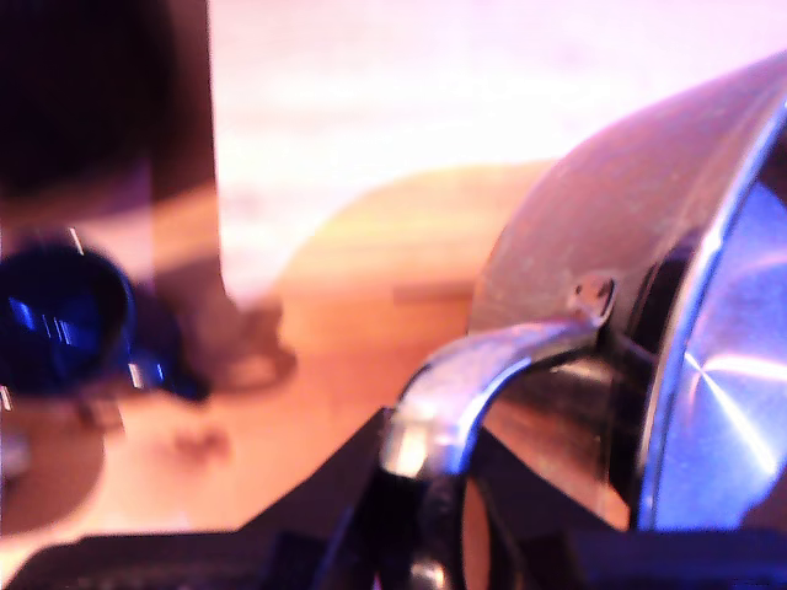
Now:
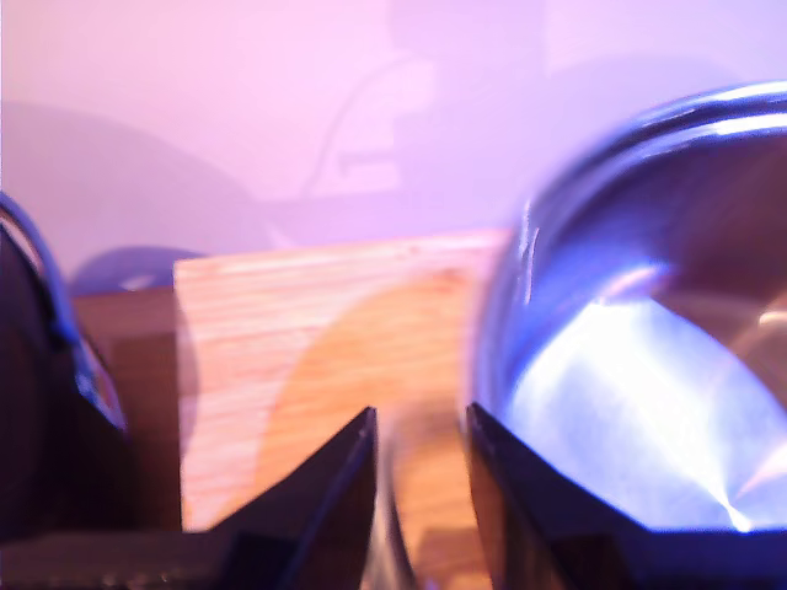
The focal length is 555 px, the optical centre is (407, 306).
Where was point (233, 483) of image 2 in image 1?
[237, 19]
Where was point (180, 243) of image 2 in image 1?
out of view
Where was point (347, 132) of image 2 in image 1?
out of view
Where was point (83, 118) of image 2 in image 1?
out of view
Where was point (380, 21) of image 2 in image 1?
out of view
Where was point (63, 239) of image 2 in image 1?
out of view
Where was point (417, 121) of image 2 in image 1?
out of view
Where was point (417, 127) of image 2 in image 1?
out of view
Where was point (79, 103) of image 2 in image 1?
out of view
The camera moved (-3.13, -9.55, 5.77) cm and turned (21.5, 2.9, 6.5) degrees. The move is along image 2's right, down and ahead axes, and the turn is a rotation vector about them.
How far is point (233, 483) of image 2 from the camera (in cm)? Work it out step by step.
Match in image 1: (237, 19)
Lens distortion: small
Without the rotation = (237, 19) rotated by (-21.5, -2.9, -6.5) degrees = (207, 266)
Parallax in y = 266 - 483 = -217 px
Pixels from centre = 266 - 306 = -40 px
Depth = (focal length * move down - pixels from centre * move ahead) / parallax = (555 * (-9.55) - (-40) * 5.77) / (-217) = (-5300.25 - (-230.8)) / (-217) = -5069.45 / (-217) = 23.4 cm
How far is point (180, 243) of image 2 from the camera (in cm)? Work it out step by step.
Match in image 1: out of view, so can't triangulate
Estimated depth: about 42.6 cm
